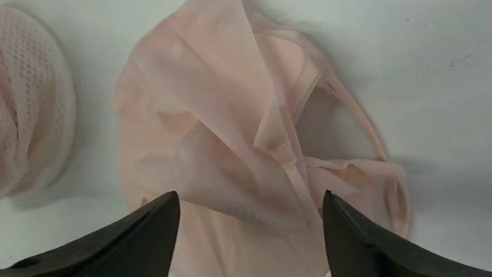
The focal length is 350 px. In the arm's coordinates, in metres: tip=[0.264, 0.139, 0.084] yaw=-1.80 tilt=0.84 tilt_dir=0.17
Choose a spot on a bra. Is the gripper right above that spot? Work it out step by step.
Bra: pixel (237, 151)
Going straight down, the gripper lands at: (277, 188)
Offset right in the picture ≈ -0.017 m
Offset up in the picture ≈ 0.019 m
Picture right, in the arm's axes = (cos(yaw), sin(yaw)) = (cos(-1.80), sin(-1.80)) = (-0.227, -0.974)
Picture up, in the arm's axes = (-sin(yaw), cos(yaw)) = (0.974, -0.227)
Move = offset right × picture right + offset up × picture up = -0.017 × (-0.227, -0.974) + 0.019 × (0.974, -0.227) = (0.022, 0.012) m
Goal = tip + move = (0.264, 0.139) + (0.022, 0.012) = (0.286, 0.151) m
Length of the move = √(0.022² + 0.012²) = 0.025 m
Lined up (within 0.02 m)? 0.025 ≥ 0.02, so no
